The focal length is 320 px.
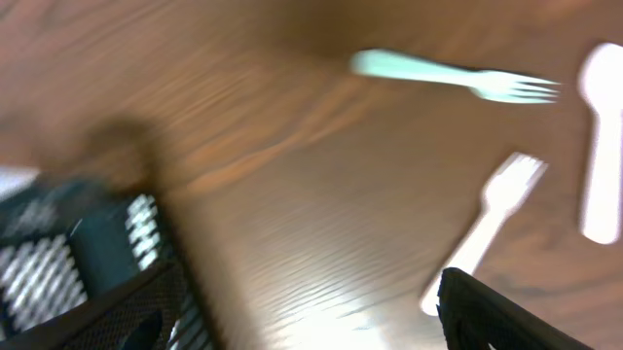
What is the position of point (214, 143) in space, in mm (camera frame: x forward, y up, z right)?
(309, 30, -92)

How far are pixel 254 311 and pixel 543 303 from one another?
259mm

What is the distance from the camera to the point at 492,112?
276 millimetres

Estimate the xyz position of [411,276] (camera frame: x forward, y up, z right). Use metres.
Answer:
(0.286, -0.094, 0.093)

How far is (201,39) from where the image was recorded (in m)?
0.310

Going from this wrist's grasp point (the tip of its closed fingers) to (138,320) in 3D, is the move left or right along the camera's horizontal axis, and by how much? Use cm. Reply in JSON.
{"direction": "left", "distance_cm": 3.9}

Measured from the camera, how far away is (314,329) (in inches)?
11.72

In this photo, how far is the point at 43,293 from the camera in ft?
0.906

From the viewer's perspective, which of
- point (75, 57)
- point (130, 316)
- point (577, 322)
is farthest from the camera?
point (75, 57)

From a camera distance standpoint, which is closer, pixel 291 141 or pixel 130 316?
pixel 130 316

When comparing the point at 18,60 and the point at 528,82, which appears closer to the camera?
the point at 528,82

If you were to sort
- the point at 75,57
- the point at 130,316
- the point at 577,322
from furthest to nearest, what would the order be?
the point at 75,57 → the point at 577,322 → the point at 130,316

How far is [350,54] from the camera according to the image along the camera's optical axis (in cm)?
29.2

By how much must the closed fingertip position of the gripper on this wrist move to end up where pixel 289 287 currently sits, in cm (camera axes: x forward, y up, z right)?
(20.6, -7.3, -1.8)

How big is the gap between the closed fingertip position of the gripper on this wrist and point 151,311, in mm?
42

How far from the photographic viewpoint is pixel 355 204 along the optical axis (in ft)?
0.957

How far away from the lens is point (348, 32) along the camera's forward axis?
292 millimetres

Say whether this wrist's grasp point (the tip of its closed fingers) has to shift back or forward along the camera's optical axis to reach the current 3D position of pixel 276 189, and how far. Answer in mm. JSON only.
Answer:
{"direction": "forward", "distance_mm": 206}

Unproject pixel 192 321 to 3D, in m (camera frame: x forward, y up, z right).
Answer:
(0.299, -0.141, -0.111)

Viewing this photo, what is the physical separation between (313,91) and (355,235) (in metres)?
0.140

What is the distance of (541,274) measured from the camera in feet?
0.891

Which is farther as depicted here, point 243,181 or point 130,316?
point 243,181

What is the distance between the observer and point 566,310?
26.9 cm

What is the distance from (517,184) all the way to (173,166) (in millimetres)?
319

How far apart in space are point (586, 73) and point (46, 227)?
499 millimetres

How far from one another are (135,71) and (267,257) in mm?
230

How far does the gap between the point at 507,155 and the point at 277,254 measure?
0.225 meters
